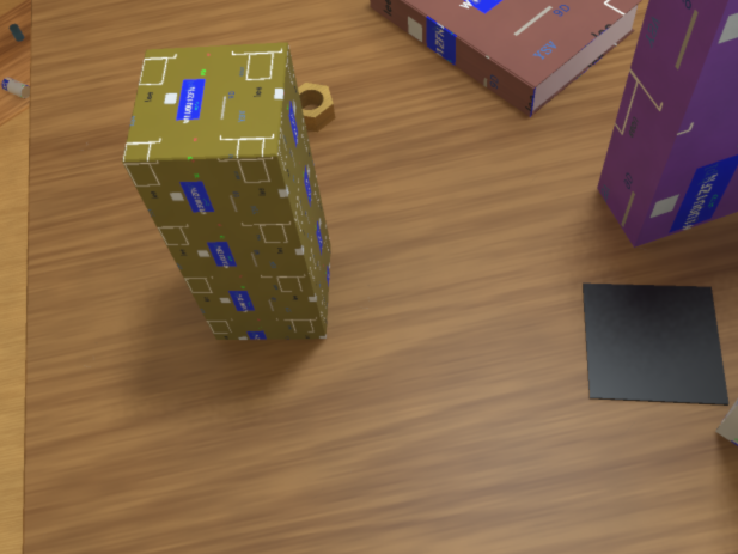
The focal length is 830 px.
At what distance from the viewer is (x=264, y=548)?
18.95 inches

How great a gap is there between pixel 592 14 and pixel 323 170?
23.3cm

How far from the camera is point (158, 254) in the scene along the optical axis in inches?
23.19

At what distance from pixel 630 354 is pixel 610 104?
0.672 ft

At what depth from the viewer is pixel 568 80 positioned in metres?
0.638

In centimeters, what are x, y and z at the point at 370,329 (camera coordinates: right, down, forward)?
(0.1, 3.5, 54.7)

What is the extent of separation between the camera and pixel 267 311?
1.684 feet

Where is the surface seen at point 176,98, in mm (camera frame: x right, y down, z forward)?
(-94, -87, 400)

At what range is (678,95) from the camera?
1.466 ft

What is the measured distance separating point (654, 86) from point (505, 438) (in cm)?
22.0

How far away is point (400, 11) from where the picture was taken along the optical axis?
66.7 centimetres

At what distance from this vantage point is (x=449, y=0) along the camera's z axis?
0.649m

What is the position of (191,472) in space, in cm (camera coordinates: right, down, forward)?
(-10.9, 12.0, 50.7)

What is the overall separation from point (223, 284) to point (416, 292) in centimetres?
13.9

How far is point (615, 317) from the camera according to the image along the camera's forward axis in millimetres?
537

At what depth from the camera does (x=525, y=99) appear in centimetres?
61.5
